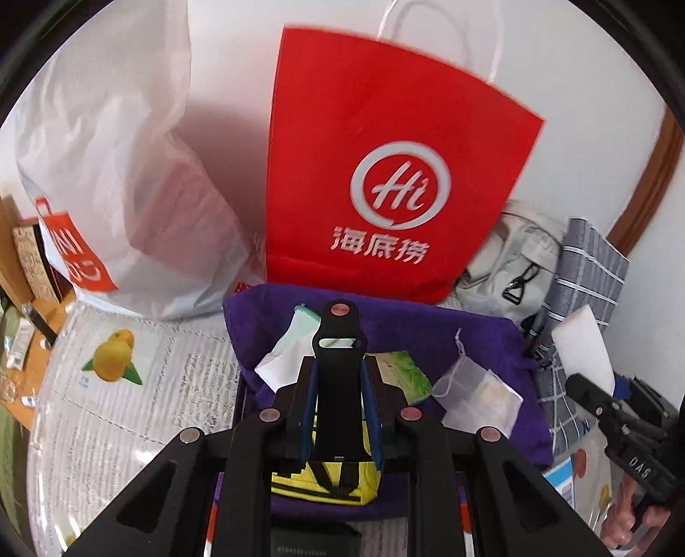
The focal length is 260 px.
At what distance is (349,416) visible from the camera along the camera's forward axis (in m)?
0.105

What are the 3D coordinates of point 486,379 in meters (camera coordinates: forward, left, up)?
(0.266, -0.175, -0.096)

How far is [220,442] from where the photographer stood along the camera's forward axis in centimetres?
6.7

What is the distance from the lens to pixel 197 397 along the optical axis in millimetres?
207

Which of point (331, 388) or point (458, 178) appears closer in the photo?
point (331, 388)

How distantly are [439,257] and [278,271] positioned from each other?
0.174 metres

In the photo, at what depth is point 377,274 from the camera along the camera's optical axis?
0.279 m

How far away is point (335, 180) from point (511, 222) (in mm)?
217

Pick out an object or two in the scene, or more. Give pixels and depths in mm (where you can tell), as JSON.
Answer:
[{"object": "white sock", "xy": [282, 355], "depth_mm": 210}, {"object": "green tissue pack", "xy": [407, 372], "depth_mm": 232}, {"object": "white plastic bag", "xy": [115, 172]}, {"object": "purple towel", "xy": [471, 334], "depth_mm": 305}, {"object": "red paper bag", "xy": [385, 172], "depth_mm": 191}, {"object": "yellow pouch", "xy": [325, 479], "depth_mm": 165}]

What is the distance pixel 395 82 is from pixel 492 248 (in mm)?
239

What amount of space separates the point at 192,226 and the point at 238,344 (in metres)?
0.106

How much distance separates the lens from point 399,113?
15.3 cm

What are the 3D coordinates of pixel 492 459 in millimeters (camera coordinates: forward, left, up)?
(51, -41, -43)

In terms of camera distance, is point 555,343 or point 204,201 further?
point 204,201

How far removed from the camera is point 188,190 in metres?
0.168

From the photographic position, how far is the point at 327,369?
0.378ft

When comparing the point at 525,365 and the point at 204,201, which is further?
the point at 525,365

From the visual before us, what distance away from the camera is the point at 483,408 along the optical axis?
242 millimetres
